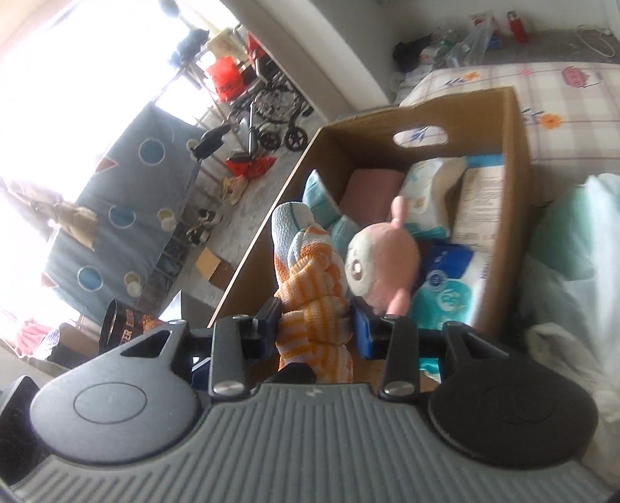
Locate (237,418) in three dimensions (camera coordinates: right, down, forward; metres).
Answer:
(-0.015, 0.036, 0.047)

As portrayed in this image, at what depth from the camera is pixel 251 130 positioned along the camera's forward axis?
166.3 cm

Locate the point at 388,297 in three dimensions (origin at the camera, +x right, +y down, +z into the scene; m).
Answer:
(0.068, 0.058, 0.260)

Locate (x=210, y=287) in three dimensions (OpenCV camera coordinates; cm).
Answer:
(-65.2, 33.1, 173.3)

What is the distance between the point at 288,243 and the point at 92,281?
239.3cm

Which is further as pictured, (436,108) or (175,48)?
(175,48)

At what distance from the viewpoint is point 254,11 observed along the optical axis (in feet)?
3.916

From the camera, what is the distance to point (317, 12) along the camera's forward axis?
3.740 feet

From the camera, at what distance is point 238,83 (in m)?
1.813

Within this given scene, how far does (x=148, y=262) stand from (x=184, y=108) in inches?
52.08

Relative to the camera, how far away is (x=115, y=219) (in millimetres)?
1860

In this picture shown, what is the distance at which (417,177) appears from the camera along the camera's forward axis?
353mm

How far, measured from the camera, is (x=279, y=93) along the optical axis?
5.696 feet

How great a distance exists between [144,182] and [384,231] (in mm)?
2237

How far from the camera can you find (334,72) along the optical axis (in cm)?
149.0

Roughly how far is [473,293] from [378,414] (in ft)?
0.662

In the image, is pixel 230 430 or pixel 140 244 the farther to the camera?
pixel 140 244

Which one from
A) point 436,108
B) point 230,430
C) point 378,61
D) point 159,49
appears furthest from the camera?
point 159,49

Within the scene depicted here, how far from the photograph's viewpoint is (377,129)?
0.383 m

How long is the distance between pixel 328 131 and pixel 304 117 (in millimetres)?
1938

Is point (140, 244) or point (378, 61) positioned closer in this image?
point (378, 61)

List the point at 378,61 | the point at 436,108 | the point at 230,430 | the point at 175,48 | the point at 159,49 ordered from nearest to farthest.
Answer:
the point at 230,430 < the point at 436,108 < the point at 378,61 < the point at 175,48 < the point at 159,49

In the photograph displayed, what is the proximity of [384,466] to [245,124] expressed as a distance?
189.7cm
